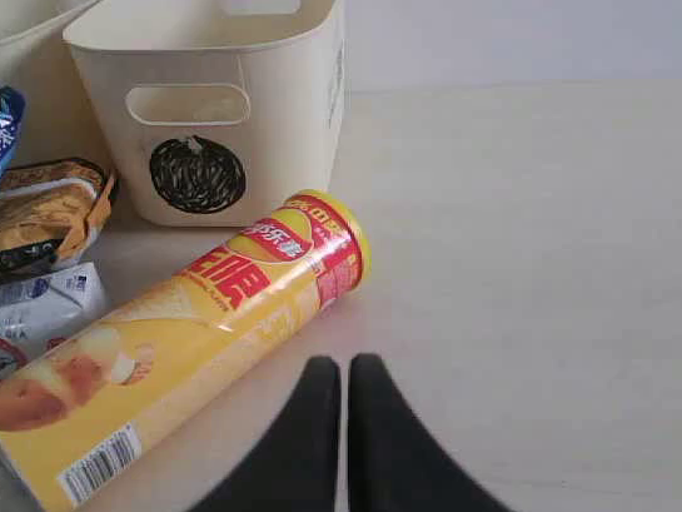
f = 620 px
Compute the left/right, up/down and forward/back components of the move to the circle-marked bin at pixel (210, 59), in the hand frame.
left 3.1 inches / up 1.6 inches / forward 11.2 inches
